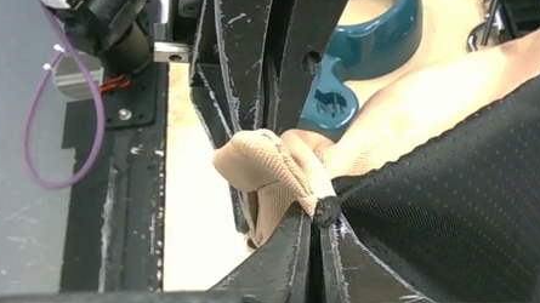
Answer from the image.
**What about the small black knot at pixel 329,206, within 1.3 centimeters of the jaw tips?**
No

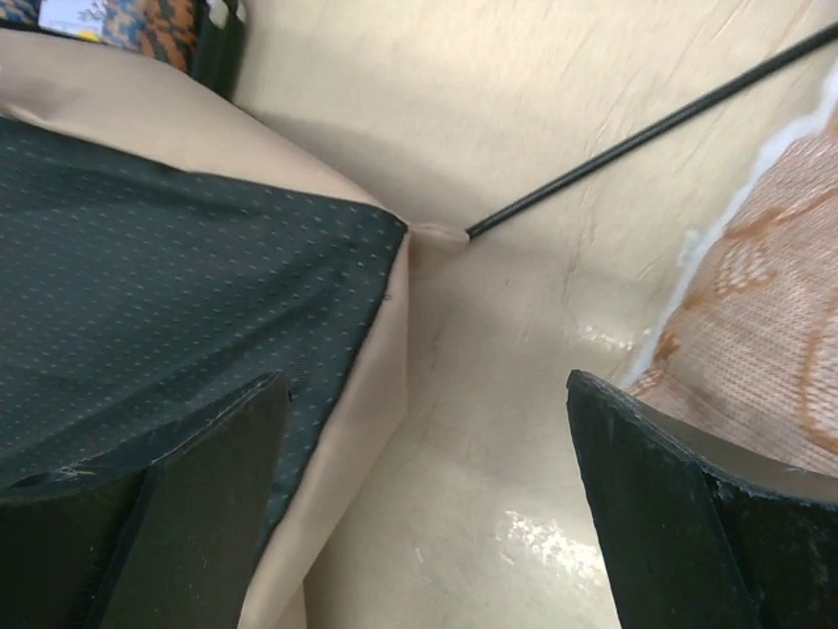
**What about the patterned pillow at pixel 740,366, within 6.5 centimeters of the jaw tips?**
No

